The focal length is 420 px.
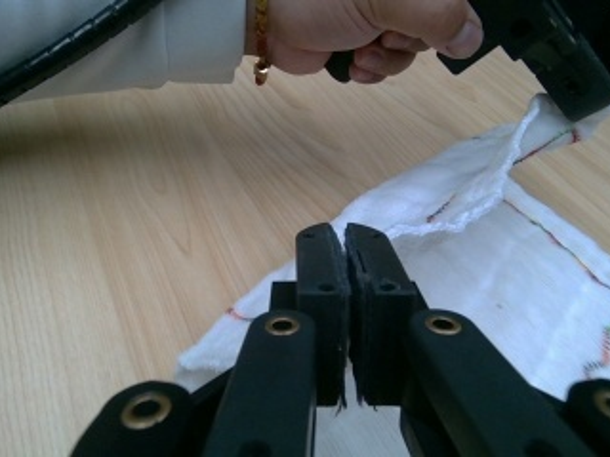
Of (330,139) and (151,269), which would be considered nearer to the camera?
(151,269)

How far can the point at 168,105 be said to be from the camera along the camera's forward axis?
30.5 cm

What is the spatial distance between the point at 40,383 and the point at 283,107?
241 mm

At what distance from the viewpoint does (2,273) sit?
201 mm

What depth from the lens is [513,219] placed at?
0.925 ft

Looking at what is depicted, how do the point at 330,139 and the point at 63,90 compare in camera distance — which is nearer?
the point at 63,90

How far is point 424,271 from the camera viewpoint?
0.774ft

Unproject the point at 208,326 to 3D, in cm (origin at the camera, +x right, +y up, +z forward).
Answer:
(-4.6, -4.7, 20.0)

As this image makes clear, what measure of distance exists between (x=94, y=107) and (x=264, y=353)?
28.9cm

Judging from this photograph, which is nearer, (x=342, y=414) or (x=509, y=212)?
(x=342, y=414)

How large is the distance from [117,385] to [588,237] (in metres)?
0.301

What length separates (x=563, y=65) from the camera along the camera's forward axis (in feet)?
0.651

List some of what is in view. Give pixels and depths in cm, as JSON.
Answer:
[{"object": "worktop", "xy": [90, 219], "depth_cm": 22.9}, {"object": "towel", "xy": [509, 286], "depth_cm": 24.2}]

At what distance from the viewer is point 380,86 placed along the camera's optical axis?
36.9 cm

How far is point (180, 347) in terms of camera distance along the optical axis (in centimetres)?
19.1

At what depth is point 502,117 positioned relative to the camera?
36.9 cm

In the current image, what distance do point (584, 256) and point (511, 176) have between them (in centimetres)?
7.8

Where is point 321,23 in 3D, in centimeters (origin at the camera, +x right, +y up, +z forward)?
(0.8, 9.7, 19.4)
